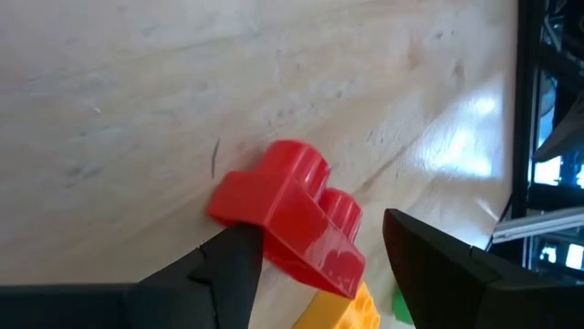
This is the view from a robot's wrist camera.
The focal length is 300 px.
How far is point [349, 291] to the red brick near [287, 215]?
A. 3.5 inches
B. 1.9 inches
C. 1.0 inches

B

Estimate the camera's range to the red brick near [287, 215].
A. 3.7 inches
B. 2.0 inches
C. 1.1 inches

A

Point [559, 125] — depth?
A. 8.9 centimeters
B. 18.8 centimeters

B

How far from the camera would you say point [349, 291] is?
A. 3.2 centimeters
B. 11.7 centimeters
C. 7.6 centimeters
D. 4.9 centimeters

B

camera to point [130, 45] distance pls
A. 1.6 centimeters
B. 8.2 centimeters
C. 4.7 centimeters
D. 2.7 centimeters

B

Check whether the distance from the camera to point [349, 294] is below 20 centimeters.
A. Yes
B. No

A

